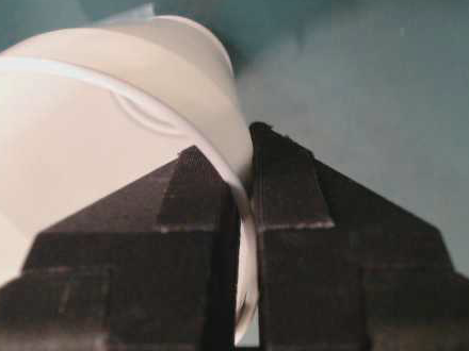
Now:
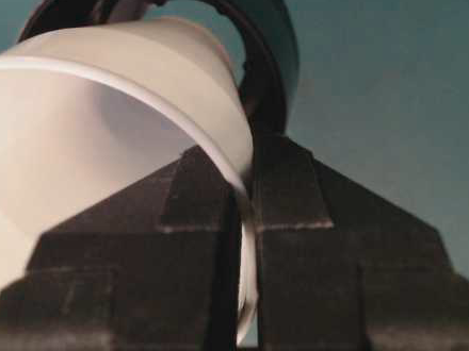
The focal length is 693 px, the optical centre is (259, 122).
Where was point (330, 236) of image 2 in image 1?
on the gripper
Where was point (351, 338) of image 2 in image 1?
on the gripper
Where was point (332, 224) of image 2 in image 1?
on the gripper
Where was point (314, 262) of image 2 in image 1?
on the gripper
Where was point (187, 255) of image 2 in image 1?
on the gripper
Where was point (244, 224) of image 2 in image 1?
moved
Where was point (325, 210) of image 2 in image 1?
on the gripper
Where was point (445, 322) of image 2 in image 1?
on the gripper
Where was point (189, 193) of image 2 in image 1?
on the gripper
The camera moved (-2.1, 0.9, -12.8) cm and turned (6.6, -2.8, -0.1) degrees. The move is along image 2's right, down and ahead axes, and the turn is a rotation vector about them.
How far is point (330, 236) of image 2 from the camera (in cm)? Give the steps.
Same point in image 1: it moves with the camera, so can't triangulate
Depth by eye: about 8.8 cm
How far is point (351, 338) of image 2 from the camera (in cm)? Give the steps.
Same point in image 1: it moves with the camera, so can't triangulate
Depth by eye: about 7.8 cm
